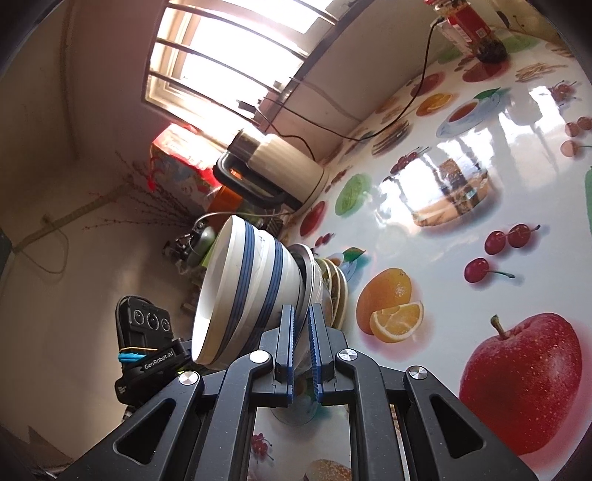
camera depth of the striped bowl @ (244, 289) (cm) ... 12.1
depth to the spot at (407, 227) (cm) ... 21.1
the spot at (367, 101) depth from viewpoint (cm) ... 47.7
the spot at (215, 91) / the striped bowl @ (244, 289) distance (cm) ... 77.2
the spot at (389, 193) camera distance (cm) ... 26.9
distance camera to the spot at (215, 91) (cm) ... 59.5
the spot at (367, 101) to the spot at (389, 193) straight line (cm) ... 38.4
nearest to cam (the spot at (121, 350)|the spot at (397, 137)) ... spot at (121, 350)
